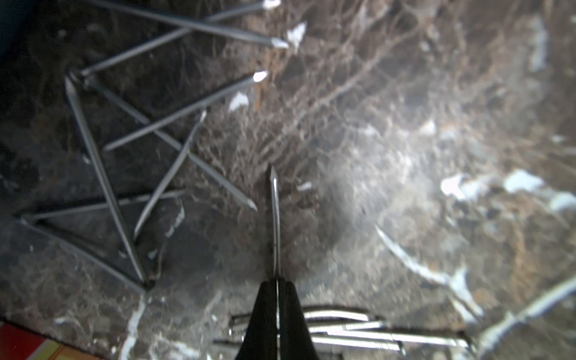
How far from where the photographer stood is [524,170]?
82 millimetres

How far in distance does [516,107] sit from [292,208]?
8.7 centimetres

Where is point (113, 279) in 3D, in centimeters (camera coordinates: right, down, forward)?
(-9.0, 4.8, 10.5)

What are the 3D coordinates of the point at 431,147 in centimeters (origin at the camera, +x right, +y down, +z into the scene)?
(5.4, -1.2, 8.0)

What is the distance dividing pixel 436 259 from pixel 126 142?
14.0 cm

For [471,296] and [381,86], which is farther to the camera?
[471,296]

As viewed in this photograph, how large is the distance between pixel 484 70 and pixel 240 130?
0.284 feet

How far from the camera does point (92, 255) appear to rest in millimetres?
98

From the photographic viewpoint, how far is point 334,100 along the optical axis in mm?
75

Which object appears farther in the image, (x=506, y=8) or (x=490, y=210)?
(x=490, y=210)

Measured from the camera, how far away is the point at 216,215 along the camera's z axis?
3.59 inches

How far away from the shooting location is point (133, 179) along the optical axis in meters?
0.086

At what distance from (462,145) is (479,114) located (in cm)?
1.1

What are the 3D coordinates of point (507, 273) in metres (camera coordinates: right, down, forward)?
(0.098, 0.039, 0.098)

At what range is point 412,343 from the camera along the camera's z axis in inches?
4.48

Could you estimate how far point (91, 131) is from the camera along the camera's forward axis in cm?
8.0

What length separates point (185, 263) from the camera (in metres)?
0.100

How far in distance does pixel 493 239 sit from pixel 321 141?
85 mm

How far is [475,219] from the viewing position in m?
0.089

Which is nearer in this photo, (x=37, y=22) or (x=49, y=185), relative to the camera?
(x=37, y=22)

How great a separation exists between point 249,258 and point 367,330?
0.236 ft
